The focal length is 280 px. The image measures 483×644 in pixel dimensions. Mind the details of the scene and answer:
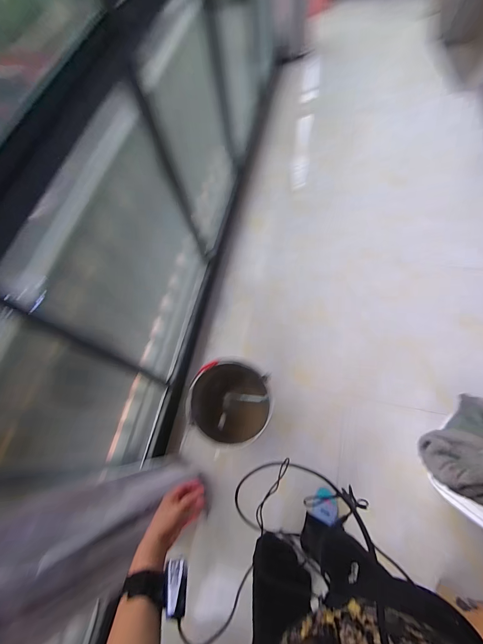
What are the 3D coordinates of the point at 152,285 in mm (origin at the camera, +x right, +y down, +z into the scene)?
(-419, -171, 1304)

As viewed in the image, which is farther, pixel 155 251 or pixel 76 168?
pixel 155 251

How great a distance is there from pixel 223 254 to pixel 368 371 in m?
1.002

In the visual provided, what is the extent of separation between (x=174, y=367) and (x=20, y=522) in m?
0.796

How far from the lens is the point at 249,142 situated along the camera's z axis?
1892 millimetres

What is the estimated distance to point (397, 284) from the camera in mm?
1591

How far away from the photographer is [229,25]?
131.7cm

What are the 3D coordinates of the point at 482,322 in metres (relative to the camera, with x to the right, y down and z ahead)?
(1.169, 0.001, 1.345)

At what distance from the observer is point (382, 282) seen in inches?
63.93

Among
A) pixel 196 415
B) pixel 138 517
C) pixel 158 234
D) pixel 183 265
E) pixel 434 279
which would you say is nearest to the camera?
pixel 138 517

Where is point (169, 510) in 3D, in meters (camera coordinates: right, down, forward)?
(-0.135, 0.356, 0.525)

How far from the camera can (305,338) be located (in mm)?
1410

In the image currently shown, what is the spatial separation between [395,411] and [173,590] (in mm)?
1175

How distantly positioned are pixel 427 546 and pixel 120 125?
179.8cm

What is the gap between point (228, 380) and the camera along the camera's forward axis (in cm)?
133.1

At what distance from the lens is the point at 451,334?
137.4cm

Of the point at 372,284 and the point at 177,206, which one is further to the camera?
the point at 372,284

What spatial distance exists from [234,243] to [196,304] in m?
1.103

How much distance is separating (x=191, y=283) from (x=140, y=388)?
56.9 centimetres

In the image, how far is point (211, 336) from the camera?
1.537 m

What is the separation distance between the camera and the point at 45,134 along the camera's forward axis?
2.061 feet

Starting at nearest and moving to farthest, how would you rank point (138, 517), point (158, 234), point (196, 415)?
point (138, 517) < point (196, 415) < point (158, 234)

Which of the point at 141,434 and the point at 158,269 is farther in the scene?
the point at 158,269
